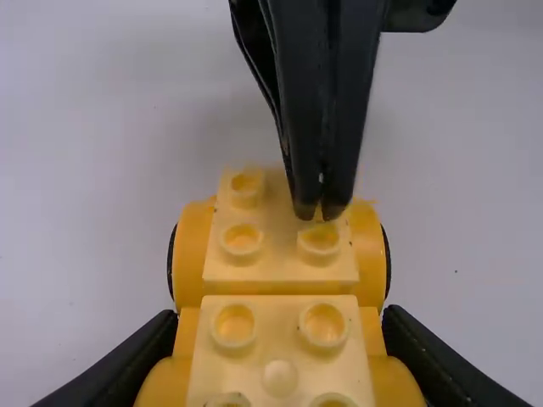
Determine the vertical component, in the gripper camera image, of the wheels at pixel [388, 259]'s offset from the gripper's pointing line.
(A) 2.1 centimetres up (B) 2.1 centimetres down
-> (A) 2.1 centimetres up
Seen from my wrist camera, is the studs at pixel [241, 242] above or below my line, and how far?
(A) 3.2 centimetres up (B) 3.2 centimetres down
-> (A) 3.2 centimetres up
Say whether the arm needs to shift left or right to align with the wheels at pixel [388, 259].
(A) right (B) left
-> (A) right
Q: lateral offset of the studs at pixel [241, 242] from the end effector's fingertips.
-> 0.9 centimetres left.
